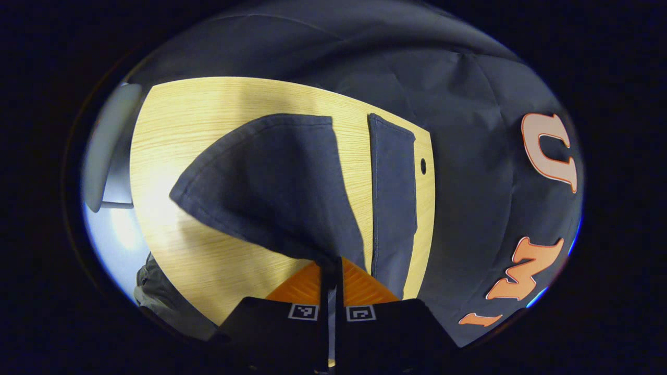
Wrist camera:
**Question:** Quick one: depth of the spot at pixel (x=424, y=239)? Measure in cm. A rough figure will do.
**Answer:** It's roughly 60 centimeters from the lens.

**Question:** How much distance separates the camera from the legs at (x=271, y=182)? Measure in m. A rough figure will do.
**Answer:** Depth: 0.18 meters.

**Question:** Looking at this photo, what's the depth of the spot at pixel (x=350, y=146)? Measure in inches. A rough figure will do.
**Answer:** Depth: 11 inches.

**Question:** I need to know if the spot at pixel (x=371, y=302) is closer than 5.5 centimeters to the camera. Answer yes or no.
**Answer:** no

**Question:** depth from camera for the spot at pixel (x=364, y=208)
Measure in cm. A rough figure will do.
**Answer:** I'd say 31 centimeters.

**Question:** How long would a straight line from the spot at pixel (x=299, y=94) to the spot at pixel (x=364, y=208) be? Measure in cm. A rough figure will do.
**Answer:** It's about 25 centimeters.

